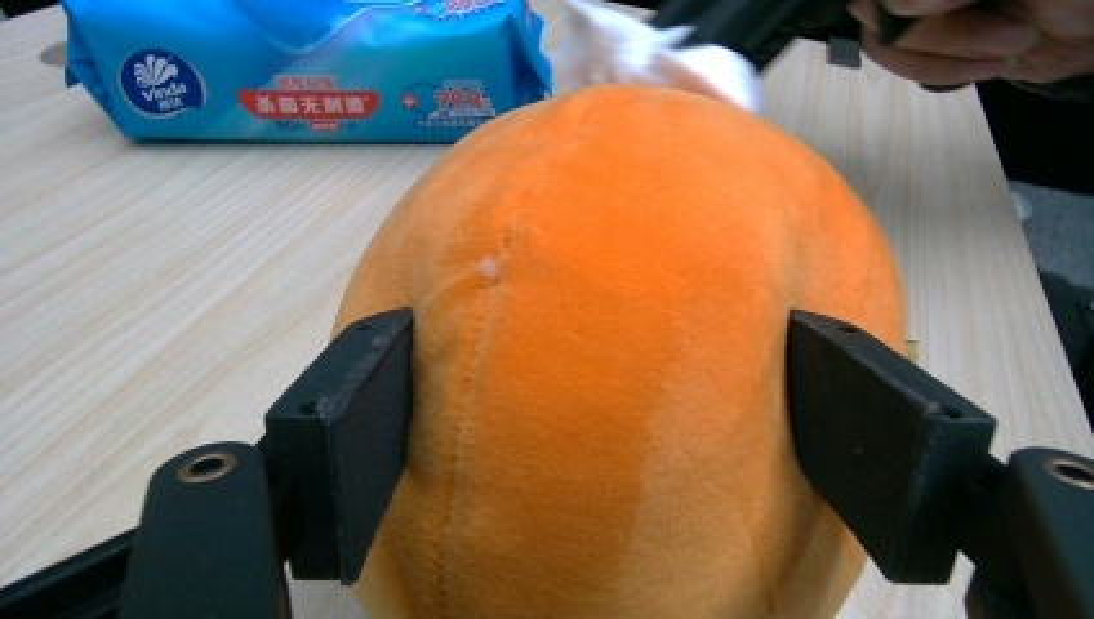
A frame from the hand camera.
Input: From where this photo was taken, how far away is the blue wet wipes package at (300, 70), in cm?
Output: 24.1
